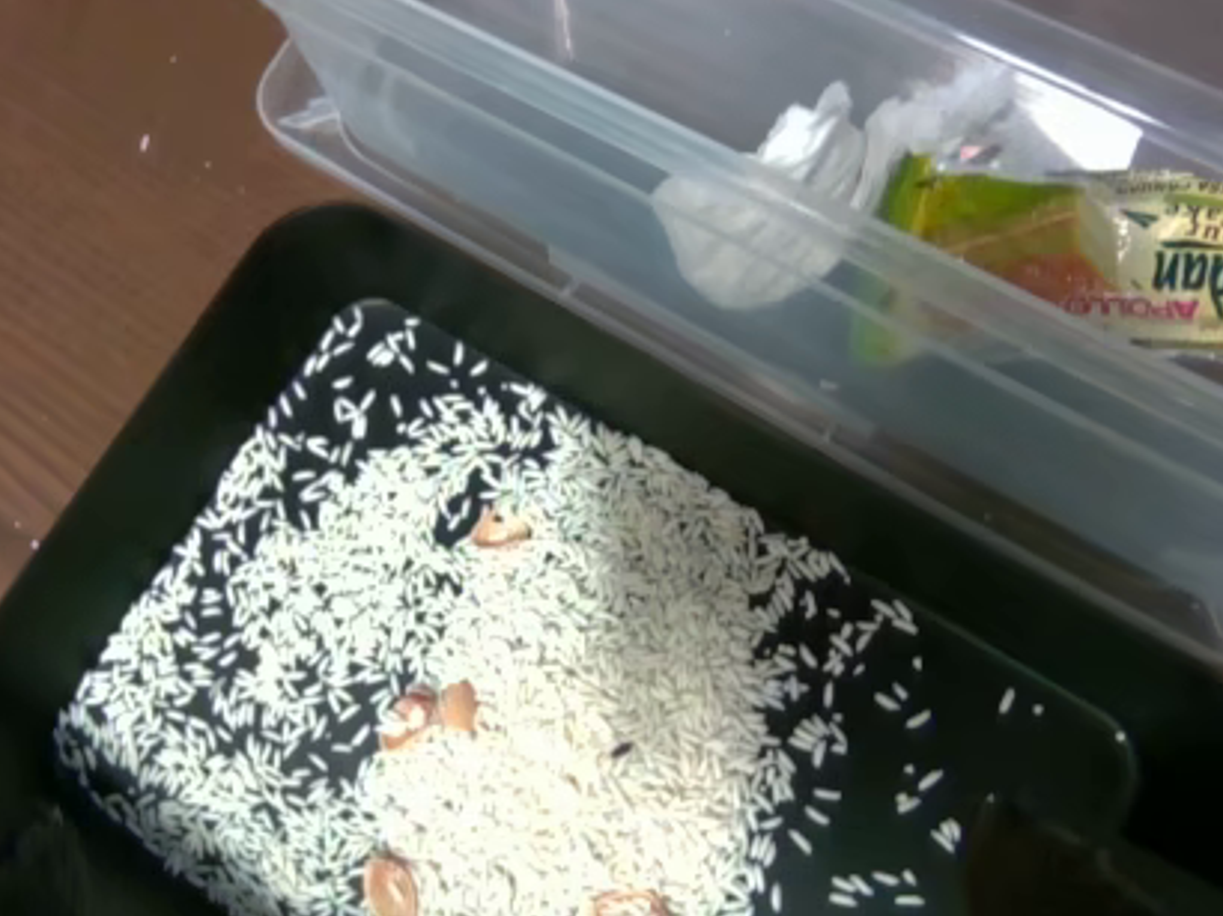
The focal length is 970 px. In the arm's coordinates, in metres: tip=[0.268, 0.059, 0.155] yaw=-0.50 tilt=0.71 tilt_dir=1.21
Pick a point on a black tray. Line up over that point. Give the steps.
Black tray: at (338, 255)
Going straight down, the gripper lands at: (578, 790)
Gap right in the picture ≈ -0.066 m
Gap up in the picture ≈ 0.144 m
Picture right, in the arm's axes = (cos(yaw), sin(yaw)) = (cos(-0.50), sin(-0.50)) = (0.878, -0.479)
Picture up, in the arm's axes = (-sin(yaw), cos(yaw)) = (0.479, 0.878)
Move = gap right · picture right + gap up · picture up = -0.066 · (0.878, -0.479) + 0.144 · (0.479, 0.878) = (0.011, 0.158) m
Goal = tip + move = (0.268, 0.059) + (0.011, 0.158) = (0.279, 0.217) m
Distance to move = √(0.011² + 0.158²) = 0.158 m
Lined up to begin with (within 0.02 m)? 0.158 ≥ 0.02, so no
